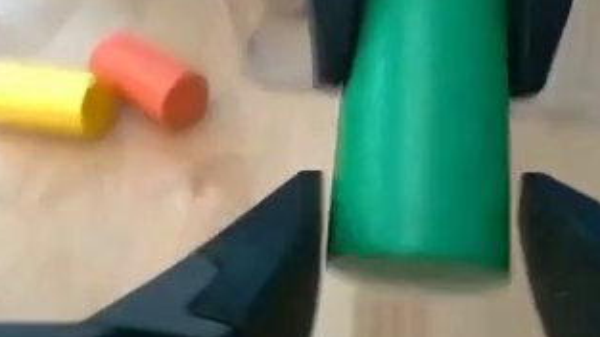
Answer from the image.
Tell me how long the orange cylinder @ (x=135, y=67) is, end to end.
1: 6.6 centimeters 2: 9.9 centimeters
1
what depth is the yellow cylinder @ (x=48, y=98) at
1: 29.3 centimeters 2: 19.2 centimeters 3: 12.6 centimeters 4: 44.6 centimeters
1
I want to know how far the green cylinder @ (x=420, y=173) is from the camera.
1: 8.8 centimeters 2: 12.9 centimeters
1
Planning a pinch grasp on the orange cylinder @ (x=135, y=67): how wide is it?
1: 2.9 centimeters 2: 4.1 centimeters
1
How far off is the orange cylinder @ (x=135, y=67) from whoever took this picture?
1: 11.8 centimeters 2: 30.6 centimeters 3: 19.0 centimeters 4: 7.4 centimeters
2
